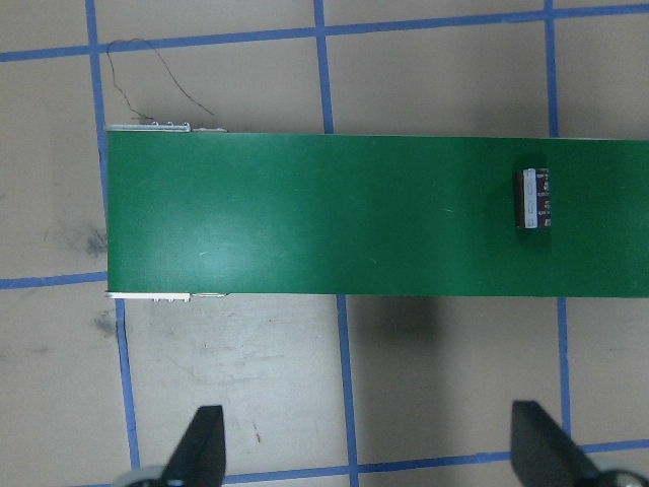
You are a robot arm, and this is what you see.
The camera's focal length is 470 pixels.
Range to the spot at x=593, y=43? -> Roughly 50.5 centimetres
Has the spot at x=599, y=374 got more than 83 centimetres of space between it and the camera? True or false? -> False
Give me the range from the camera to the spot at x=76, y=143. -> Roughly 50.6 centimetres
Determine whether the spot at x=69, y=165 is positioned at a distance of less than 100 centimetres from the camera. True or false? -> True
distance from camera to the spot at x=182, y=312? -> Roughly 51.7 centimetres
